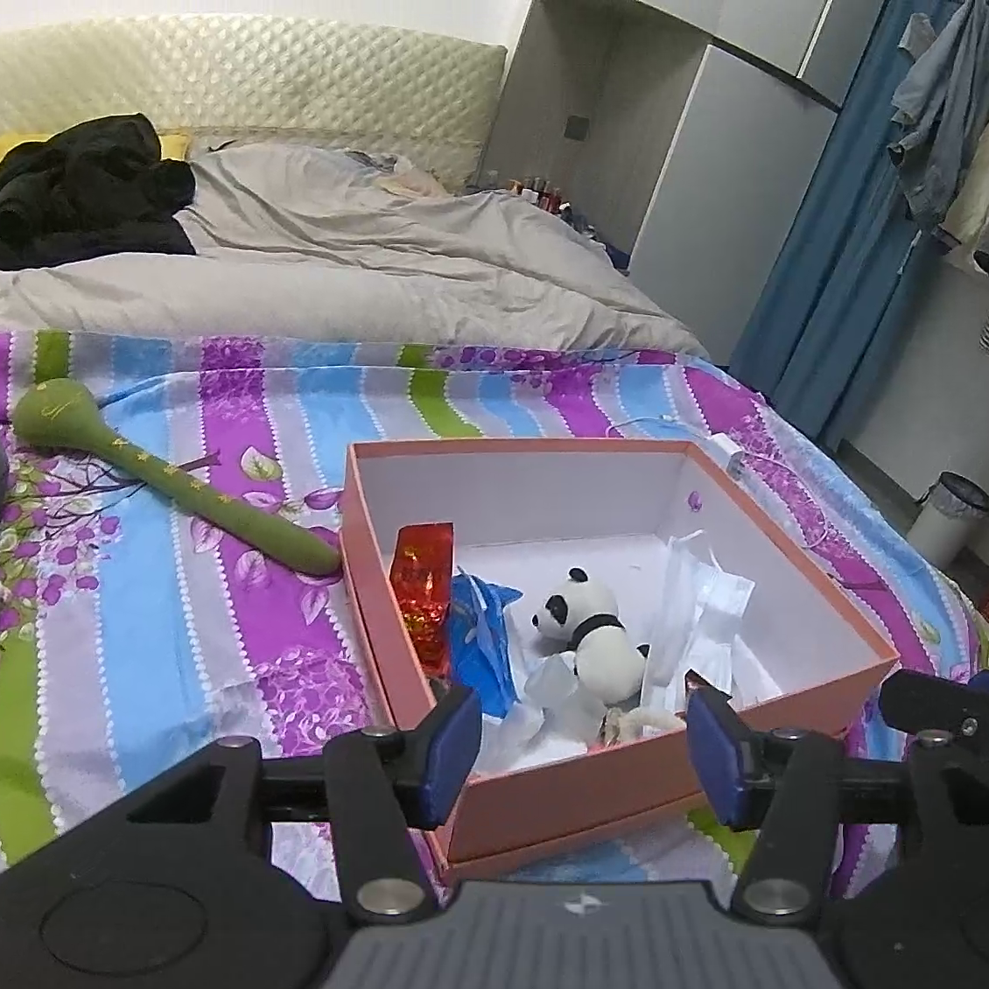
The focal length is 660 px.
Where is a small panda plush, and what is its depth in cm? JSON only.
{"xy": [579, 613], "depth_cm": 50.0}
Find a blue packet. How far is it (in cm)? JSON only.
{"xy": [478, 634], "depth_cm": 44.1}
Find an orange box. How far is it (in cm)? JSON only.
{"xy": [531, 508], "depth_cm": 60.6}
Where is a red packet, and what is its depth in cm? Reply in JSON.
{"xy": [419, 574], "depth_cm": 48.7}
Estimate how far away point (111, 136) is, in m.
0.733
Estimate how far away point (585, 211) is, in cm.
214.3
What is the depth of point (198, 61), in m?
1.194
